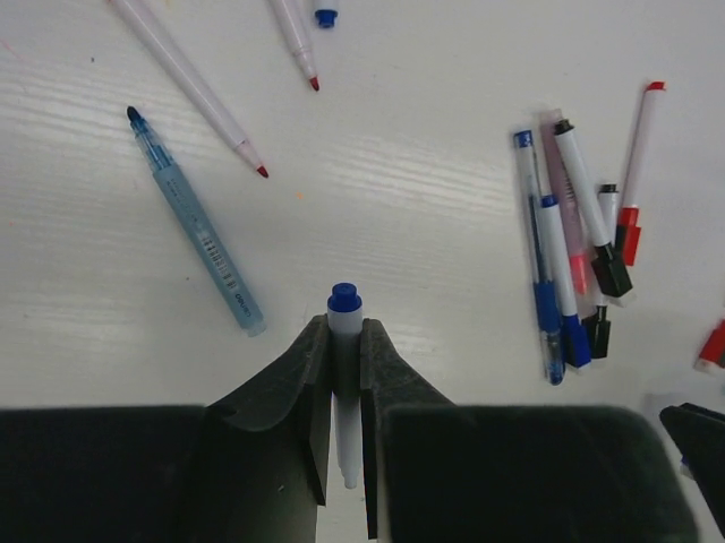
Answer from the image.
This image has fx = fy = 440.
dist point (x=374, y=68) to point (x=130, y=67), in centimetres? 10.1 centimetres
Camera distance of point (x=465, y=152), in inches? 8.8 inches
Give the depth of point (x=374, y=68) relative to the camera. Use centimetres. 20.0 centimetres
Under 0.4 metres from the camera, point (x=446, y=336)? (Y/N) Y
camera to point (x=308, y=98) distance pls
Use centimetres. 19.4 centimetres
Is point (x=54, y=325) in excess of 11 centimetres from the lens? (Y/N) Y
